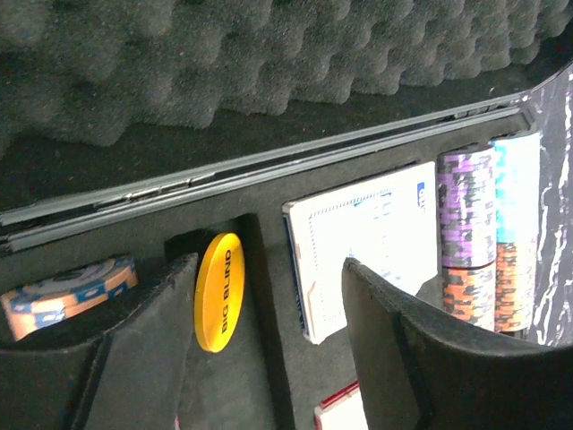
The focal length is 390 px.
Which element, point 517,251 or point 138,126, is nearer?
point 138,126

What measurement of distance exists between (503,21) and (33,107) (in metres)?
0.211

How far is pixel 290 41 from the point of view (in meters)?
0.129

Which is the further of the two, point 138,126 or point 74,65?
point 138,126

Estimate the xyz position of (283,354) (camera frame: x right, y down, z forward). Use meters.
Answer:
(-0.002, 0.064, 0.176)

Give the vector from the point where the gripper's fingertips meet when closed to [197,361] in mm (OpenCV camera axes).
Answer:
(-34, 48, 26)

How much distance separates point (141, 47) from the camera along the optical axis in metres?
0.112

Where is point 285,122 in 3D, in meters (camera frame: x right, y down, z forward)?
(-0.001, -0.037, 0.156)

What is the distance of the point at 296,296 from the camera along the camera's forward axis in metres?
0.174

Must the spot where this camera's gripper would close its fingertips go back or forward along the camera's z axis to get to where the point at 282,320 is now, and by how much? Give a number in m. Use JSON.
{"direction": "forward", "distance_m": 0.023}

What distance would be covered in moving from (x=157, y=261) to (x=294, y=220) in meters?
0.056

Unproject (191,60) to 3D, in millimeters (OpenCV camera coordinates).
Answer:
(-29, -47, 118)

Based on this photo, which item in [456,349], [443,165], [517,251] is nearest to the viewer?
[456,349]

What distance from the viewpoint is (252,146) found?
14.6 cm

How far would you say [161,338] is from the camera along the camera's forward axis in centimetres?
10.3

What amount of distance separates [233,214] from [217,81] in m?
0.049

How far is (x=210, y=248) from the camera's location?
0.145 m

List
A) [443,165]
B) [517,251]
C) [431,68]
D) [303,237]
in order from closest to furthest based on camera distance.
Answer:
[303,237]
[431,68]
[443,165]
[517,251]

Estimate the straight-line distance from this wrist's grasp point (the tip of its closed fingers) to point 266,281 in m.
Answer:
0.022

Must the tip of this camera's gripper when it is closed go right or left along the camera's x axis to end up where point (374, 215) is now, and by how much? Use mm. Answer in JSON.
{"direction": "right", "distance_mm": 48}

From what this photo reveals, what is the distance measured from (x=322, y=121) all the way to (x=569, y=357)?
135 millimetres

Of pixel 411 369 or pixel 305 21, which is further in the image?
pixel 305 21

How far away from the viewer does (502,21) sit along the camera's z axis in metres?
0.195

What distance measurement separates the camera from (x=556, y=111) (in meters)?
0.392

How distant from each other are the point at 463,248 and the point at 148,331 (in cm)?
18.9

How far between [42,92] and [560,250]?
52.4 centimetres

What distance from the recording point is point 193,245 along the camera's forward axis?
0.152 m
